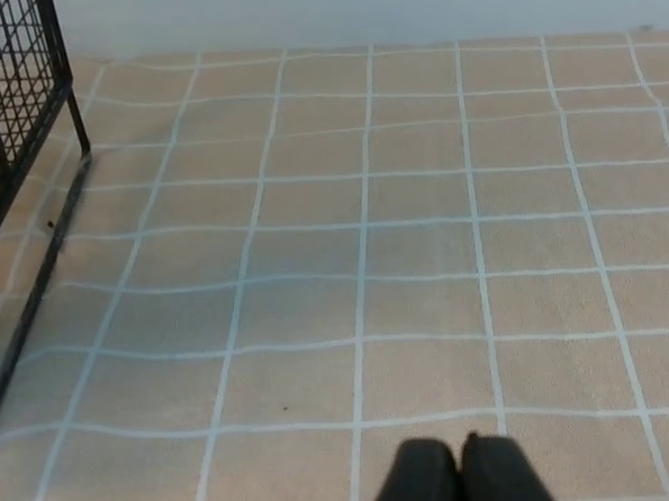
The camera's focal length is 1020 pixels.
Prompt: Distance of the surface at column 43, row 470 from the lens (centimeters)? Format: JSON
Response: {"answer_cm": 34.1}

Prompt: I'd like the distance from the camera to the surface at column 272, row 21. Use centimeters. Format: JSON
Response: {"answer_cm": 58.9}

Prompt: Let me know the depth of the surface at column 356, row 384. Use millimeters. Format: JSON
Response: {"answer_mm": 360}

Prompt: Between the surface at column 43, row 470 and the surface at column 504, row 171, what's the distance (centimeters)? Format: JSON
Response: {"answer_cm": 24.1}

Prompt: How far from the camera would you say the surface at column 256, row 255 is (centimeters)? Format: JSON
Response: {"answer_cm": 43.1}

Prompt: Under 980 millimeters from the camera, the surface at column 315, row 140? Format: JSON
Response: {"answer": true}

